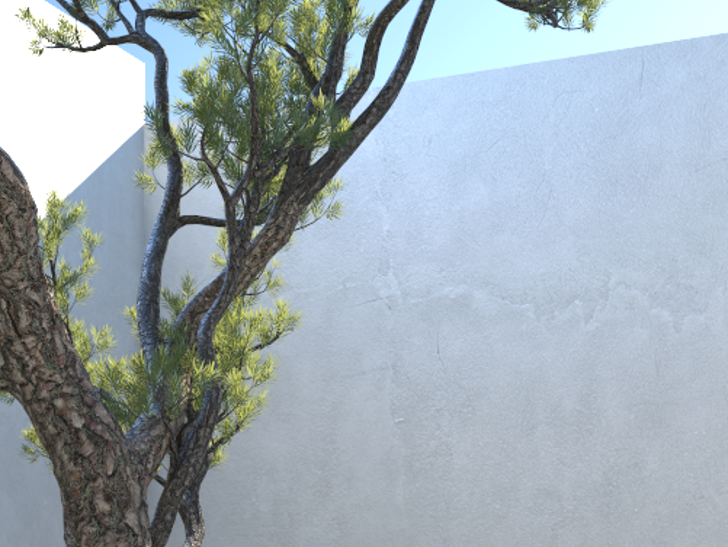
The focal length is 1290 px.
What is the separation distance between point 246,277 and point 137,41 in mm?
598

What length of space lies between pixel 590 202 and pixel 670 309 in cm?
47

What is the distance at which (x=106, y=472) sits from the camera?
5.77 ft

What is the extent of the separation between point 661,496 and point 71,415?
290 cm

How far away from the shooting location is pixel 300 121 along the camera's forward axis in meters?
2.05

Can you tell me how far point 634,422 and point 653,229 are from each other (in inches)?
26.0

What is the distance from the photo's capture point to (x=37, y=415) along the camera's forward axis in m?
1.79

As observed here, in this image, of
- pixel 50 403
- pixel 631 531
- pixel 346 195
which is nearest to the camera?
pixel 50 403

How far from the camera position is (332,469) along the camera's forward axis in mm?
4729

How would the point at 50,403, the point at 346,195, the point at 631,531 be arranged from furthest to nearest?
the point at 346,195 > the point at 631,531 > the point at 50,403

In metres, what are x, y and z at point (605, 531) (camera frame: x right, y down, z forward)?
(0.82, 0.87, 4.31)

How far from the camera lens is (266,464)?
483 cm

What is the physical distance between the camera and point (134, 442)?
1849 millimetres

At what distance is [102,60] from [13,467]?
1.67m

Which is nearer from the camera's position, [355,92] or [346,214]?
[355,92]

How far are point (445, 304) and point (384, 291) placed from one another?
9.7 inches

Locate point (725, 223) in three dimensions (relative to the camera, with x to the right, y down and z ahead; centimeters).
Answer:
(120, -16, 436)

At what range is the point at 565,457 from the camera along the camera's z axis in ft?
14.5

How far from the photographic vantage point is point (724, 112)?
175 inches

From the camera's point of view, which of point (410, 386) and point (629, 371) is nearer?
point (629, 371)

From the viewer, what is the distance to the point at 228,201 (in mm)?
2013

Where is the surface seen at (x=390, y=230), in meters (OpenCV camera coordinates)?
(0.10, -0.15, 4.82)

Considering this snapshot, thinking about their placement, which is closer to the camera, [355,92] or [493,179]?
[355,92]
